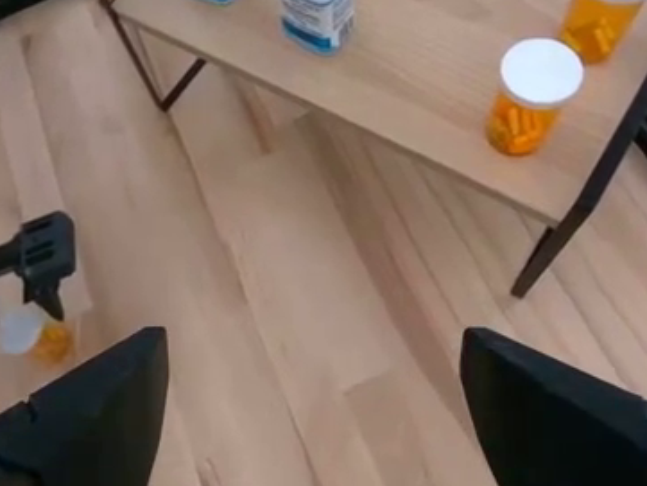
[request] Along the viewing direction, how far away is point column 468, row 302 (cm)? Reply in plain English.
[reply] The camera sees point column 468, row 302 at a depth of 51.7 cm.
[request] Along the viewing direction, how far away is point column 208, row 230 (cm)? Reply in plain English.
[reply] The camera sees point column 208, row 230 at a depth of 55.7 cm.
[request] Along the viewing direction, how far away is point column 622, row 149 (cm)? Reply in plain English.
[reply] The camera sees point column 622, row 149 at a depth of 36.0 cm.
